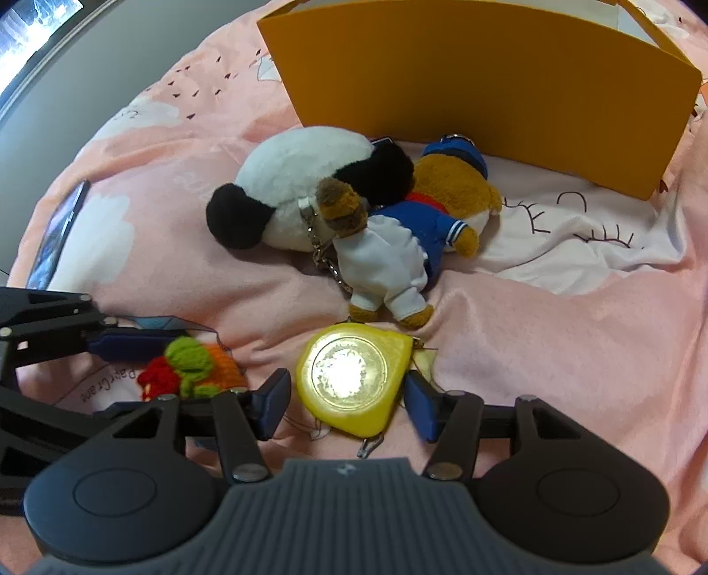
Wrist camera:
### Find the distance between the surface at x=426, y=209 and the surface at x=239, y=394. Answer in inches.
4.9 in

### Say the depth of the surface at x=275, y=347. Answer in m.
0.175 m

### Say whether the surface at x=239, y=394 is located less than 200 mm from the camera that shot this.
yes

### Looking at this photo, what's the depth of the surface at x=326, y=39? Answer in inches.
6.8 in

